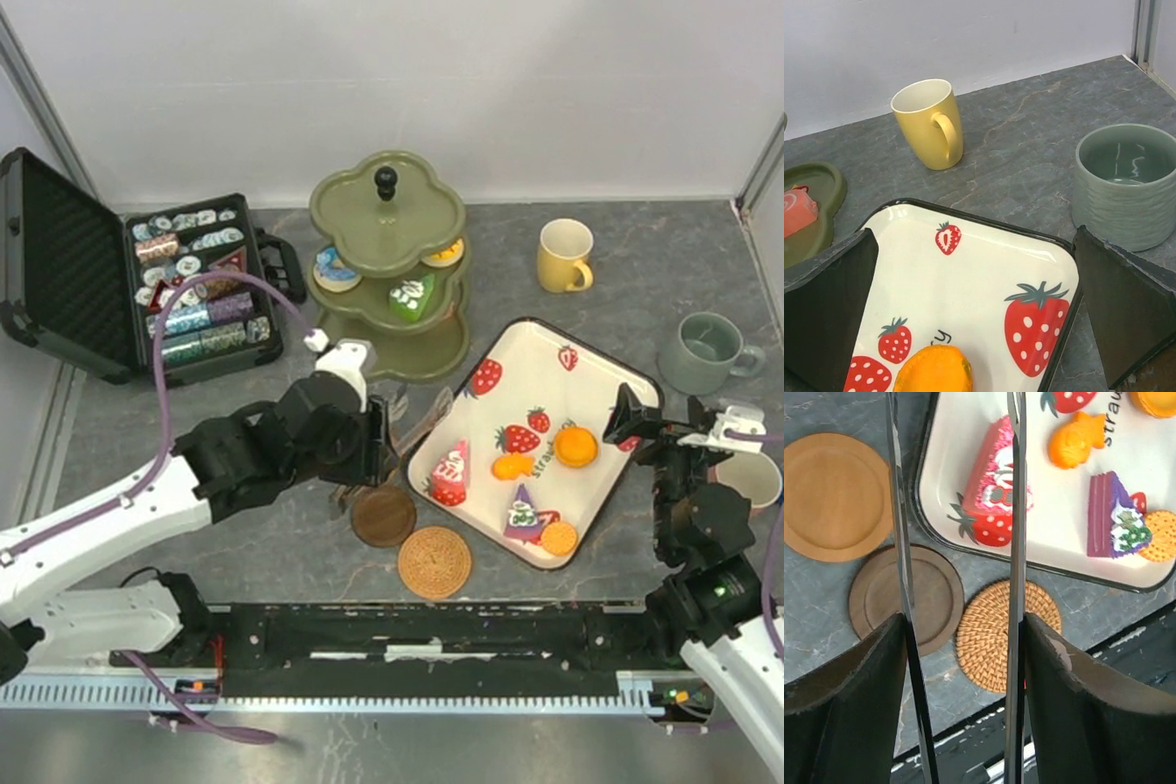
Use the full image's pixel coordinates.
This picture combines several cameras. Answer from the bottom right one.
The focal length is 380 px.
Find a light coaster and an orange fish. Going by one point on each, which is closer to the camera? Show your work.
Light coaster: at (826, 495), depth ≈ 26.2 cm
Orange fish: at (1077, 438), depth ≈ 30.5 cm
Compare the depths: 26.2 < 30.5
Answer: light coaster
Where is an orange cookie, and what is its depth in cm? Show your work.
Location: (1165, 535)
Opposite edges: (1158, 562), (1168, 511)
Apparent size = √((1168 − 1158)² + (562 − 511)²) = 52 px
Physical size ≈ 4.7 cm
Depth = focal length × physical size ÷ apparent size = 380 × 4.7 ÷ 52 = 34.3 cm
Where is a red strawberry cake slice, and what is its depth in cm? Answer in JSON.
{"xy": [990, 487], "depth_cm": 26.7}
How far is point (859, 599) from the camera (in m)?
0.276
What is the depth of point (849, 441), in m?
0.263
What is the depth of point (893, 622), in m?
0.130
